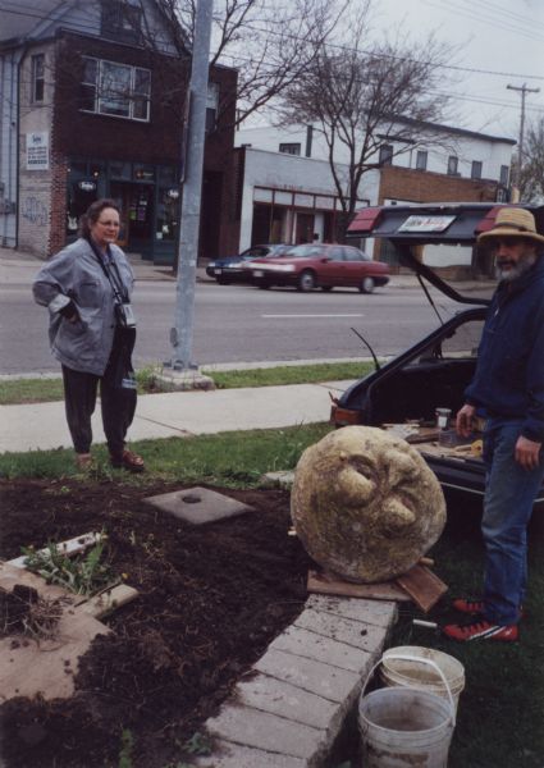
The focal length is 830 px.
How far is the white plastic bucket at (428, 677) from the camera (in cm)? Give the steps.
Opposite edges: (382, 657), (465, 684)
Real span: about 32.1 cm
Apparent span = sqrt((465 - 382)^2 + (684 - 657)^2) = 87 px
Distance from the camera = focal length * real span / apparent span = 830 * 32.1 / 87 = 306.2 cm
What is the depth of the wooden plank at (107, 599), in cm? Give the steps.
Opposite edges: (86, 613), (134, 587)
Real span: about 21.3 cm
Apparent span = sqrt((134 - 86)^2 + (613 - 587)^2) = 55 px
Distance from the camera = focal length * real span / apparent span = 830 * 21.3 / 55 = 321.4 cm
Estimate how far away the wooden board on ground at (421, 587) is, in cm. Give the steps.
Opposite edges: (408, 571), (438, 602)
Real span: about 19.4 cm
Apparent span = sqrt((438 - 408)^2 + (602 - 571)^2) = 43 px
Distance from the camera = focal length * real span / apparent span = 830 * 19.4 / 43 = 374.5 cm
